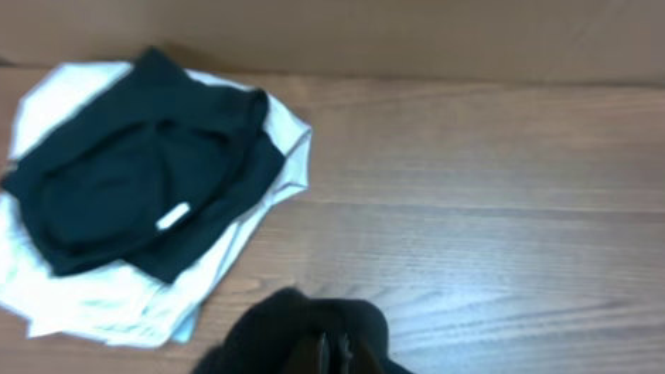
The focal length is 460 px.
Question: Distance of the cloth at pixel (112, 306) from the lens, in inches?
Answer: 16 inches

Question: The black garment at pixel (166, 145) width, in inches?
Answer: 9 inches

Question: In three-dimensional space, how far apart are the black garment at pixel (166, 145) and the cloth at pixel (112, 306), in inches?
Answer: 6 inches

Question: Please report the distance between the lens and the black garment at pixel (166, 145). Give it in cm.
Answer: 40 centimetres

